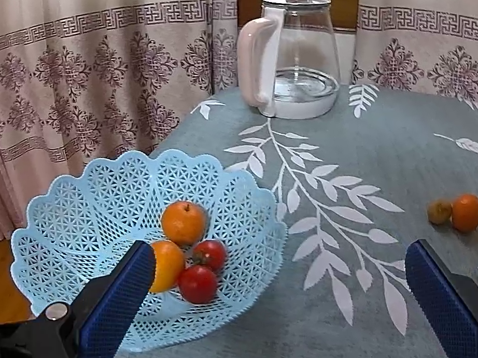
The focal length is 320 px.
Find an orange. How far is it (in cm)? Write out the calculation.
Pixel: (181, 222)
Endpoints: (163, 212), (204, 232)
Span in pixels = sqrt((204 - 163)^2 + (232 - 212)^2) = 46 px
Physical span ≈ 4.0 cm
Distance = focal length * physical span / span in pixels = 320 * 4.0 / 46 = 27.8 cm
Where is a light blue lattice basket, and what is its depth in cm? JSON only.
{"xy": [80, 228], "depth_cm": 24.6}
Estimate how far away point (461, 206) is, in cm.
28.2
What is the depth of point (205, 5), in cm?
61.5
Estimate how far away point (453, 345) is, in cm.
6.9
